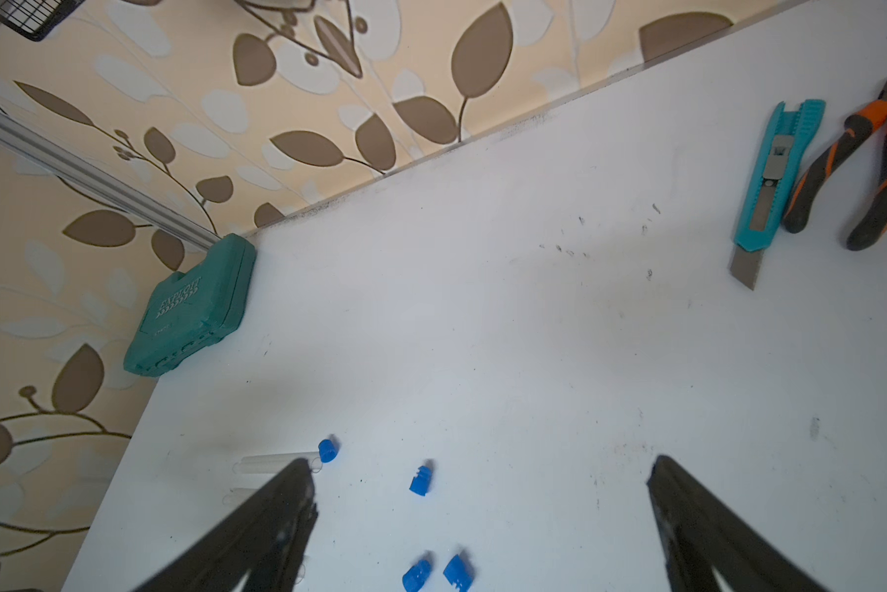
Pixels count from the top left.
Input: Exercise: find the lateral displacement from the fingertips to the test tube @ column 267, row 463. (Unit: cm)
Output: Left: 26 cm.
Input: what's the forward distance to the test tube @ column 267, row 463 from the fingertips along the gripper's pointing direction
(Unit: cm)
Output: 22 cm.
